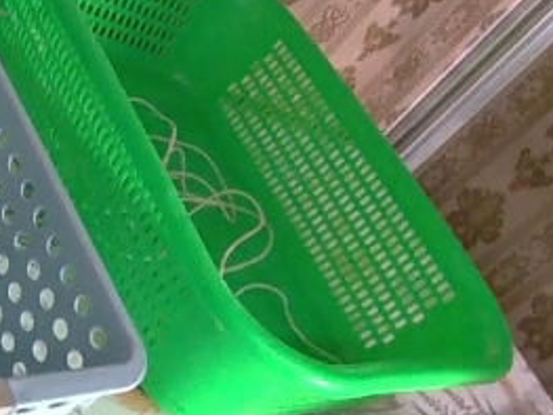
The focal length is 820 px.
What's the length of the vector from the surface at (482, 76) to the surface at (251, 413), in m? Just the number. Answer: 0.589
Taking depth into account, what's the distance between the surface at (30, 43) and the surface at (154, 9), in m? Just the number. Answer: 0.174
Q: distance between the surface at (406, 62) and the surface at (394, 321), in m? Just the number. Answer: 0.391
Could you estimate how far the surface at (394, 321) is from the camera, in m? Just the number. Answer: 0.550
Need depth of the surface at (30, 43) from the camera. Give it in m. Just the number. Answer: 0.462
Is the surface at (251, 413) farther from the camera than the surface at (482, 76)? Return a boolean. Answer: False
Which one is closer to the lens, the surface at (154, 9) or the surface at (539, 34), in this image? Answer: surface at (154, 9)
